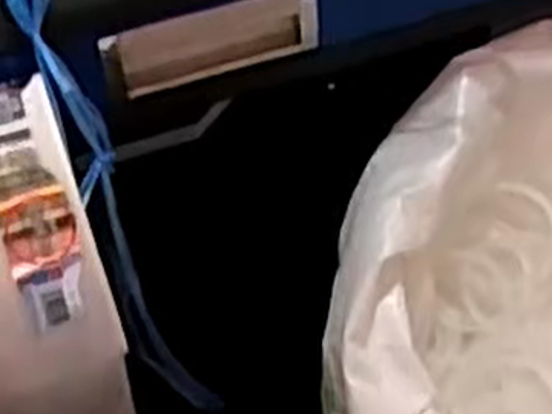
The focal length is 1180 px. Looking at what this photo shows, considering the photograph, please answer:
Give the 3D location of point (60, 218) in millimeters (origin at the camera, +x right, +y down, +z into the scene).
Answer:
(-85, 4, 469)

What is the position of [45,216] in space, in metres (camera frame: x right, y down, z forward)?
(-0.091, 0.004, 0.467)

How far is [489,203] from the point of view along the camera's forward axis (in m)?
0.644

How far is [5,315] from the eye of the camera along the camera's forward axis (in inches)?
18.40

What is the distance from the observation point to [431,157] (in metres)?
0.592

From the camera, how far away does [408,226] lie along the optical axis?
1.903 ft

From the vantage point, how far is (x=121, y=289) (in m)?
0.596

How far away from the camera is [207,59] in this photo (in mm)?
574

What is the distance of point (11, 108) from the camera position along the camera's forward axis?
1.592ft

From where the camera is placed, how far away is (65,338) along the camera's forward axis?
1.586ft

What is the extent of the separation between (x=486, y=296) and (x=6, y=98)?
11.25 inches

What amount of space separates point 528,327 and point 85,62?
0.897 ft

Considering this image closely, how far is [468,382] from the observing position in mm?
601

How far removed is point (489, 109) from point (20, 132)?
0.894 ft

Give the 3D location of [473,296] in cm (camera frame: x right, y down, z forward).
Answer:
(10.6, 4.8, 64.1)

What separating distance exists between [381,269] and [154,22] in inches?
6.25

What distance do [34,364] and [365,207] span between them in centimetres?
19.1

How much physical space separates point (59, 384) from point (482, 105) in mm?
263
